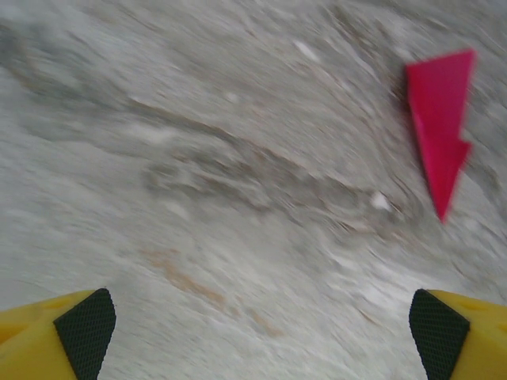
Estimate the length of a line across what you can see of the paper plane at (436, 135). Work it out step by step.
Real span ≈ 16.5 cm
Endpoints: (433, 202), (441, 56)
Span in the image = √((441 - 433)² + (202 - 56)²) = 146 px
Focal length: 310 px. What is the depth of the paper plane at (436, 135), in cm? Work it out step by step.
Distance from the camera = focal length · real span / span in the image = 310 · 16.5 / 146 = 35.0 cm
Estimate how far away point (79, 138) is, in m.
0.23
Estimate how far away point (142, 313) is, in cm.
20.9
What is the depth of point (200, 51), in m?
0.29
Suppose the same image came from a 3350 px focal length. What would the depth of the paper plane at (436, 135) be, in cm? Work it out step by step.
Distance from the camera = focal length · real span / span in the image = 3350 · 16.5 / 146 = 378.6 cm
